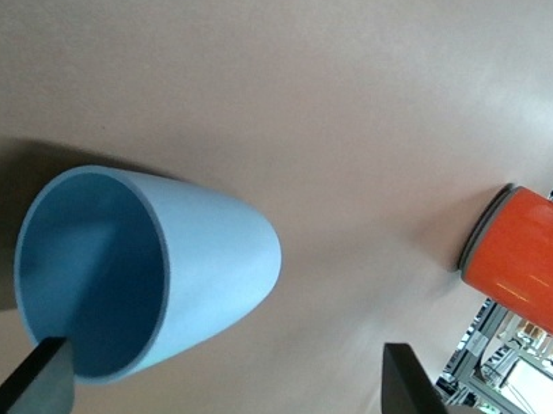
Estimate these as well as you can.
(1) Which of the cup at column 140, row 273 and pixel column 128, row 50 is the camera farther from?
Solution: the cup at column 140, row 273
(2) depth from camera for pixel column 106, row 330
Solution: Its depth is about 21.7 centimeters.
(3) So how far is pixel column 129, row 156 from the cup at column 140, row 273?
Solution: Looks like 5.8 centimeters.
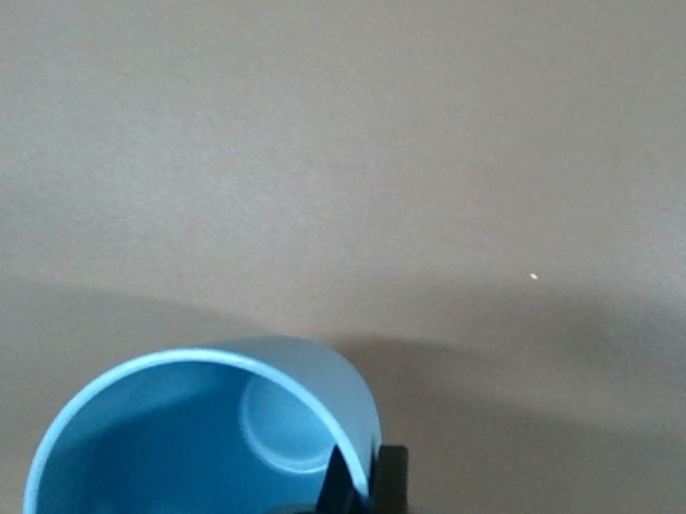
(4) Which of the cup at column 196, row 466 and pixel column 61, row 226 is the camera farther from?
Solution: pixel column 61, row 226
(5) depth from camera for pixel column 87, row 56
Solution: Its depth is about 28.7 centimeters.
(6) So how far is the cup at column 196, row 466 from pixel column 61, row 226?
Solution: Looks like 14.7 centimeters.
